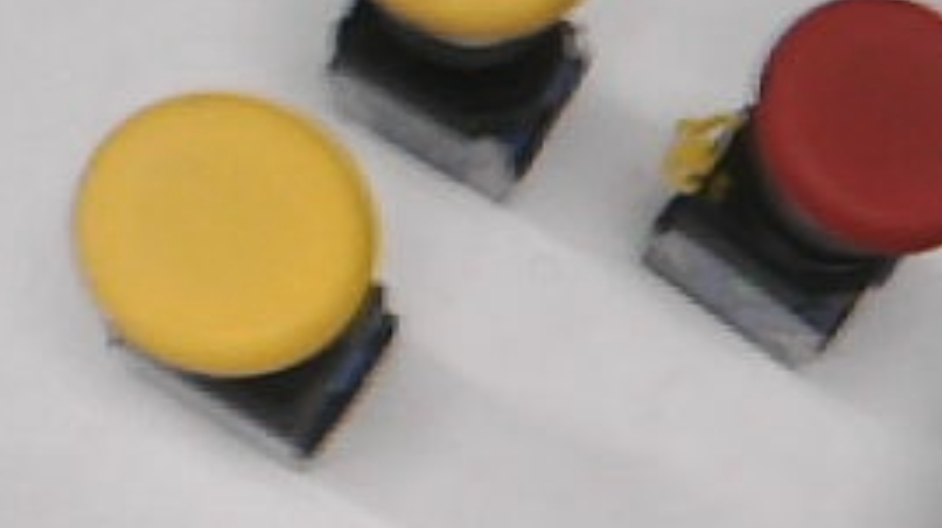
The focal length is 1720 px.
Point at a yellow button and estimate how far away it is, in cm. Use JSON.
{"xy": [222, 222], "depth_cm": 22.3}
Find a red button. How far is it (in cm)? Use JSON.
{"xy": [884, 120], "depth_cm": 24.4}
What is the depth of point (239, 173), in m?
0.224
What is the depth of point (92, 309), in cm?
29.2
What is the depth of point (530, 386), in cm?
30.4
